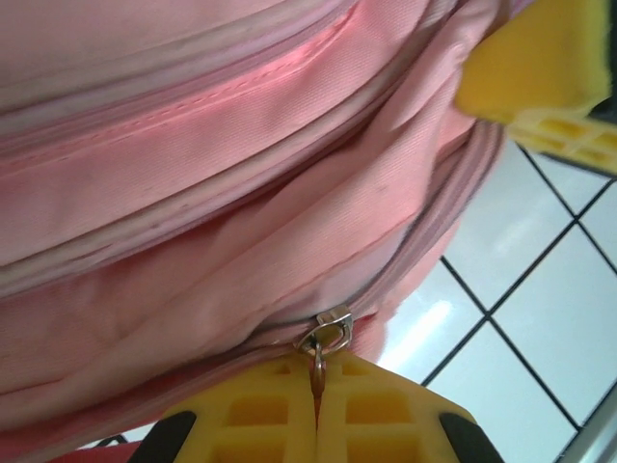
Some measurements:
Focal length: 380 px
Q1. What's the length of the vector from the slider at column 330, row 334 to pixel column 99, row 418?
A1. Looks like 2 inches.

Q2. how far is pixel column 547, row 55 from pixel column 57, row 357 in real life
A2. Looks like 5 inches.

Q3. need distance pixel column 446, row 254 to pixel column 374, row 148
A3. Estimated: 7 inches.

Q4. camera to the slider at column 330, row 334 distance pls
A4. I'd estimate 4 inches.

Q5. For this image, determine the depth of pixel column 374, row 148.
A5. The depth is 4 inches.

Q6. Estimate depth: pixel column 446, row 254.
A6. Pixel column 446, row 254 sits about 9 inches away.

